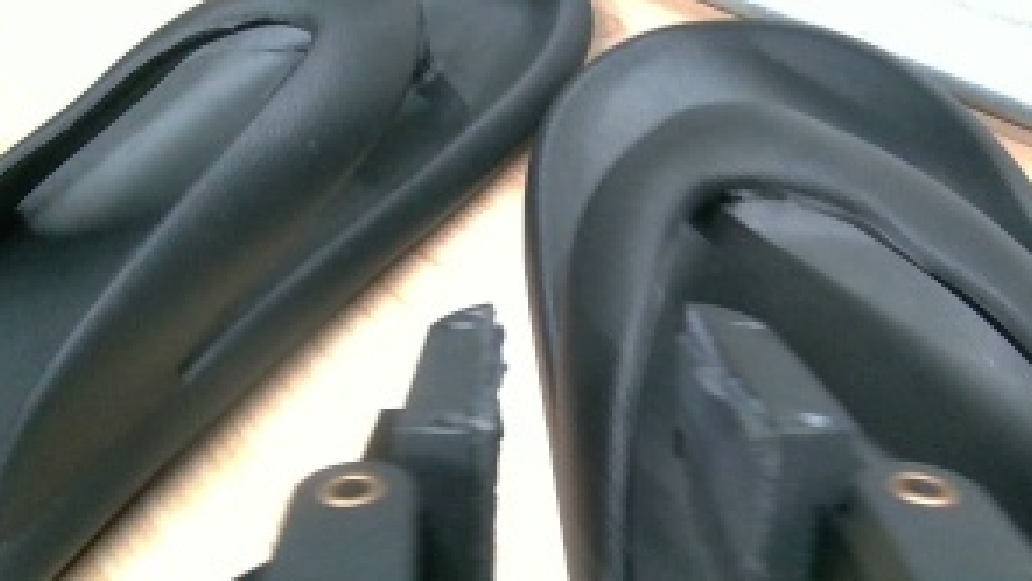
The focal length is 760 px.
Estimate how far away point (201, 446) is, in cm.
19.9
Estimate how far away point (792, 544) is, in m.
0.07
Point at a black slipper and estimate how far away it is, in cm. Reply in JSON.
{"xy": [141, 257], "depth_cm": 15.8}
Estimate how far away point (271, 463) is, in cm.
19.2
